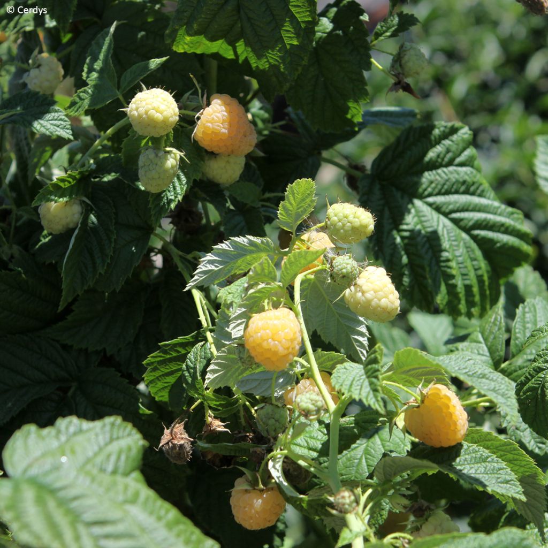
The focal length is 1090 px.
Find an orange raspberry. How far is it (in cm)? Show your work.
Location: (438, 418)
Edge pixels: (425, 393), (452, 445)
Size in the image = √((452 - 425)² + (445 - 393)²) = 59 px
Physical size ≈ 1.8 cm
Depth = focal length · physical size / size in the image = 1090 · 1.8 / 59 = 33.3 cm
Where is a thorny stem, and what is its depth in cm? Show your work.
Location: (103, 140)
Edge pixels: (76, 166), (127, 116)
Size in the image = √((127 - 76)² + (166 - 116)²) = 71 px
Physical size ≈ 2.5 cm
Depth = focal length · physical size / size in the image = 1090 · 2.5 / 71 = 38.4 cm
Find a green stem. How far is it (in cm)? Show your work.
Location: (309, 345)
Edge pixels: (297, 276), (329, 413)
Size in the image = √((329 - 297)² + (413 - 276)²) = 141 px
Physical size ≈ 4.2 cm
Depth = focal length · physical size / size in the image = 1090 · 4.2 / 141 = 32.5 cm
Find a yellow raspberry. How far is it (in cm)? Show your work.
Location: (225, 128)
Edge pixels: (208, 106), (247, 153)
Size in the image = √((247 - 208)² + (153 - 106)²) = 61 px
Physical size ≈ 2.1 cm
Depth = focal length · physical size / size in the image = 1090 · 2.1 / 61 = 37.5 cm
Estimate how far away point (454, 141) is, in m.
0.471
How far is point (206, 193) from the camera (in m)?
0.406
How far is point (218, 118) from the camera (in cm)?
37.5
